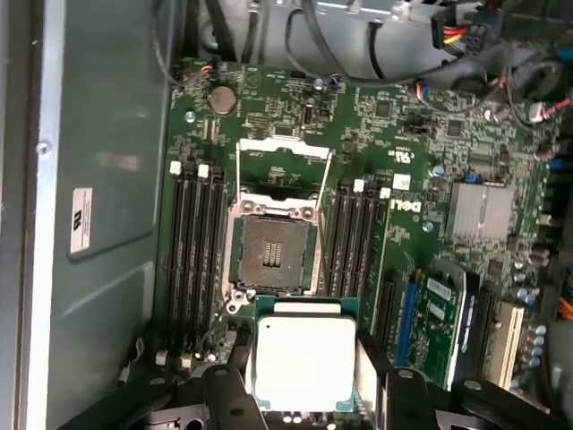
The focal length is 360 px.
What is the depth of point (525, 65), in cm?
26.0
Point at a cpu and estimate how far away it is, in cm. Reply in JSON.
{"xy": [304, 357], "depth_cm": 14.7}
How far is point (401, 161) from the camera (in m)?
0.280
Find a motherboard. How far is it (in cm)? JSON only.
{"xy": [403, 134], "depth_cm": 27.7}
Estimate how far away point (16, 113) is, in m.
0.124
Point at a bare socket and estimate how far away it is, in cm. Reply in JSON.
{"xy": [273, 255], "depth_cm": 28.2}
